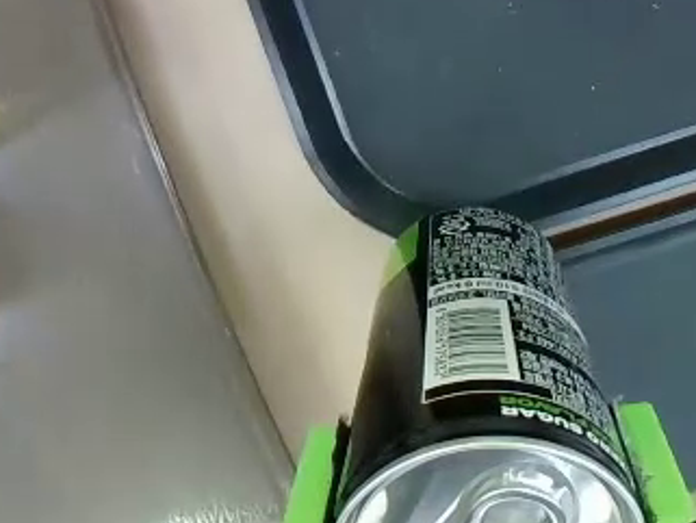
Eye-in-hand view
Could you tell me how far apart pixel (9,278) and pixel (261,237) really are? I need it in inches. 4.7 inches.
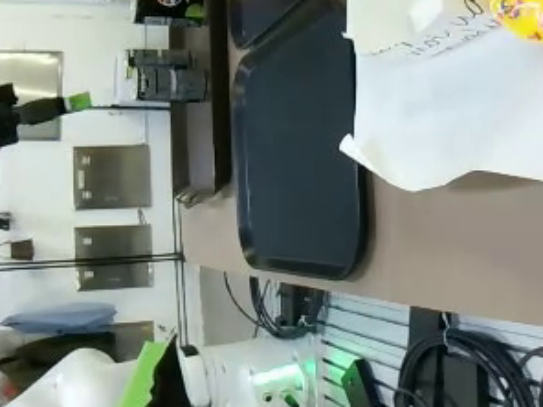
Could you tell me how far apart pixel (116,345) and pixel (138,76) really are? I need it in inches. 127.9 inches.
